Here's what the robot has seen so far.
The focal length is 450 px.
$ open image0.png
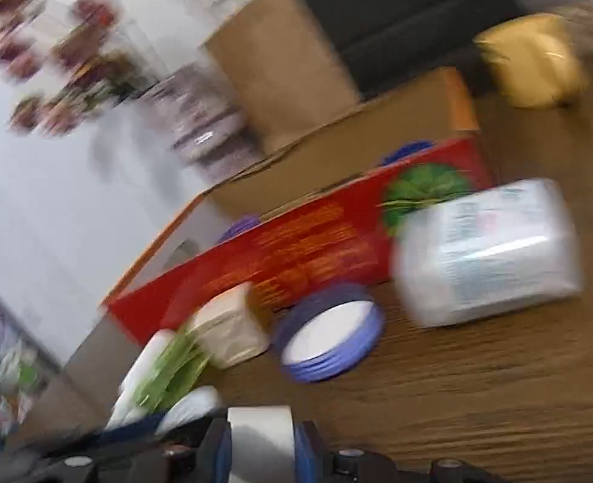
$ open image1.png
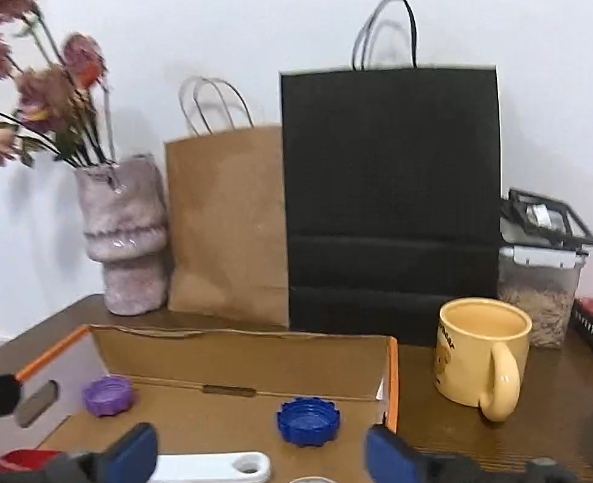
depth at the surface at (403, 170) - 484 mm
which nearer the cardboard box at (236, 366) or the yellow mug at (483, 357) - The yellow mug
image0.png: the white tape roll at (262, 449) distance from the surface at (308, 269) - 166 mm
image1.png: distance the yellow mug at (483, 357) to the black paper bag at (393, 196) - 204 mm
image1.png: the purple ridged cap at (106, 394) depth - 398 mm
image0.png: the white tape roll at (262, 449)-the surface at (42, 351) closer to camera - The white tape roll at (262, 449)
